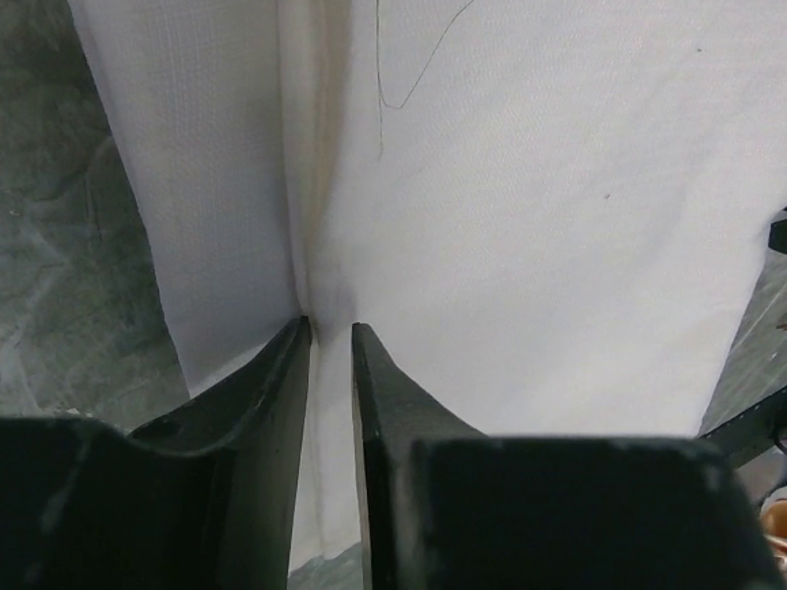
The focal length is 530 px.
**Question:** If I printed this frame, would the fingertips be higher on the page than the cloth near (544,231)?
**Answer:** no

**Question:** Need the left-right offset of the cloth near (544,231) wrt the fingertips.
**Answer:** 0.071 m right

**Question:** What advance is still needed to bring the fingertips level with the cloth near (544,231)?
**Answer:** about 0.044 m

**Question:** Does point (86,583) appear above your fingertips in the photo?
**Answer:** no

